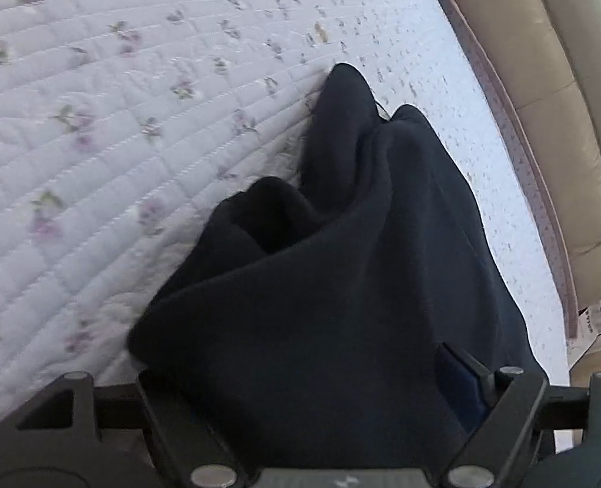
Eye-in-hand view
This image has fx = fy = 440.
<question>How much deeper does the spot at pixel <545, 6> sit in the image than the spot at pixel <206, 35>? Roughly is fine.</question>
<answer>0.93 m</answer>
<question>closest to cam between the spot at pixel <487, 67> and the spot at pixel <106, 202>?</question>
<answer>The spot at pixel <106, 202></answer>
<question>Compute the depth of the spot at pixel <113, 292> in camera coordinates. Roughly is fine.</question>
<answer>0.12 m</answer>
<question>How much farther into the scene does the spot at pixel <530, 138> lie than the spot at pixel <125, 59>? Roughly is fine.</question>
<answer>1.18 m</answer>
<question>What's the as-the-crow-flies distance from the spot at pixel <530, 138> to the spot at pixel <206, 35>? Roughly is fine.</question>
<answer>1.43 m</answer>
